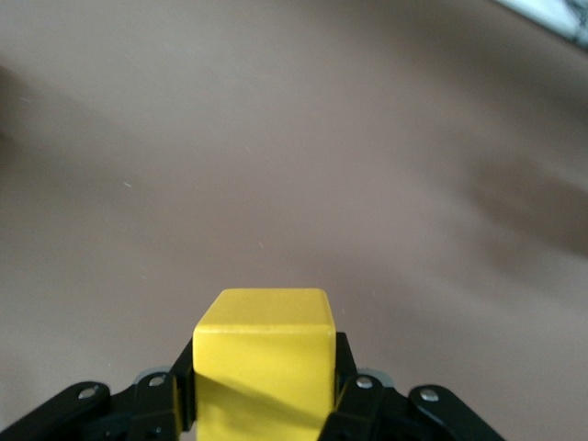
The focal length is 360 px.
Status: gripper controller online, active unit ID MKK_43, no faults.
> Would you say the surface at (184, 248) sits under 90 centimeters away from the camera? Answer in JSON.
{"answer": true}
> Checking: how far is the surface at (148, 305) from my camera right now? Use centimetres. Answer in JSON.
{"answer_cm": 57.0}
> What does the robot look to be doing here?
Gripping or holding an object.
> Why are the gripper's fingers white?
They aren't white, the gripper's fingers are black.
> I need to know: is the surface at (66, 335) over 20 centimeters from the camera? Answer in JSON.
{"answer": true}
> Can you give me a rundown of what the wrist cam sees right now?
A yellow block-like object with a tapered top sits at the bottom of the view, between the black gripper's fingers. Behind it is a plain, mostly empty greyish-brown surface with soft shadows and a few tiny specks. A bright patch shows in the top right corner.
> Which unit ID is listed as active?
The active unit ID is MKK_43.
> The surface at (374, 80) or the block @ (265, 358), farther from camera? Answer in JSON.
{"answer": "surface at (374, 80)"}
